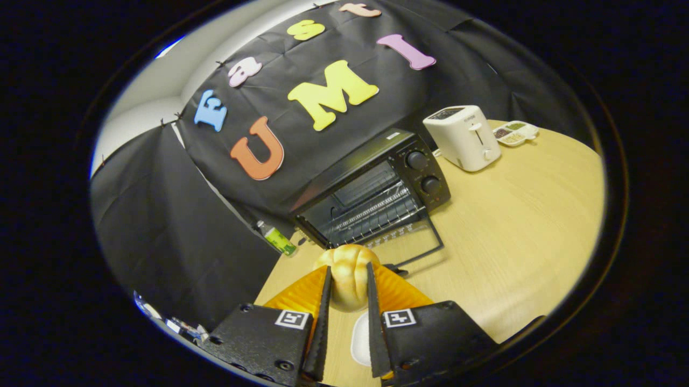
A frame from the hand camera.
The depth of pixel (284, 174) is 759 millimetres.
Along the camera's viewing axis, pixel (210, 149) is 744 millimetres out.
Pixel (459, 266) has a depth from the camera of 204 millimetres.
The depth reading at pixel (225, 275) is 618 millimetres.
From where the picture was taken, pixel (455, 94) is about 524 millimetres away.
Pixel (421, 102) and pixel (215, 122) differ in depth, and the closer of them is pixel (421, 102).
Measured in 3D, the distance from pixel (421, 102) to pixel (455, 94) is 193 millimetres.
